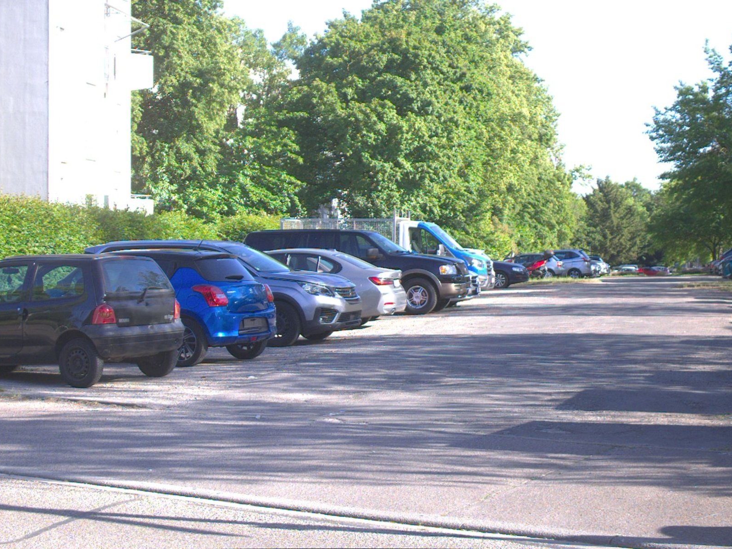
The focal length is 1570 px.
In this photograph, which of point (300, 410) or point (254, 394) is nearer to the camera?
point (300, 410)

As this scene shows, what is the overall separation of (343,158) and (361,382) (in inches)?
2473

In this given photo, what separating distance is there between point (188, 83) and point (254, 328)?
171 feet

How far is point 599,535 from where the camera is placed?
29.9 feet

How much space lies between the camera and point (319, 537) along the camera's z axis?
9080 mm

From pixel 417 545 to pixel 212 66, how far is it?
64.2 meters

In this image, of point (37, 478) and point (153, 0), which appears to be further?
point (153, 0)

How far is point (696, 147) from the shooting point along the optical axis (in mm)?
79215

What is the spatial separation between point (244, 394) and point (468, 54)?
64.2m

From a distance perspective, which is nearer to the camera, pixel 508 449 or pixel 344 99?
pixel 508 449

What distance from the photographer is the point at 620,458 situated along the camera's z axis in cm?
1181

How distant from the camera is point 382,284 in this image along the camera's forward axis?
27670 mm

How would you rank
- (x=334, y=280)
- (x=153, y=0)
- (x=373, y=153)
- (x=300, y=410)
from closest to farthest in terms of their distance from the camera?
(x=300, y=410) < (x=334, y=280) < (x=153, y=0) < (x=373, y=153)

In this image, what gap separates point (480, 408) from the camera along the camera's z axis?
14.7 m

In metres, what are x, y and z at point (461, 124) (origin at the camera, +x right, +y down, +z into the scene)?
(4.72, -7.35, 77.33)

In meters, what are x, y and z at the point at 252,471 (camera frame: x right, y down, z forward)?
(-0.84, 1.44, 11.54)

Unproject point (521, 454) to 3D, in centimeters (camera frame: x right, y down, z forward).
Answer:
(118, 136, 1196)

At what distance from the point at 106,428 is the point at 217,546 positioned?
205 inches

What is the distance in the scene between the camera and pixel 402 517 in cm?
996

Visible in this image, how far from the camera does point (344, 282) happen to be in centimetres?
2374

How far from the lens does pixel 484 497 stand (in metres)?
10.4

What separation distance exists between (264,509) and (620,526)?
7.84ft

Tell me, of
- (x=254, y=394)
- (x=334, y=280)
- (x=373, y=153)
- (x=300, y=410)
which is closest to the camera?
(x=300, y=410)
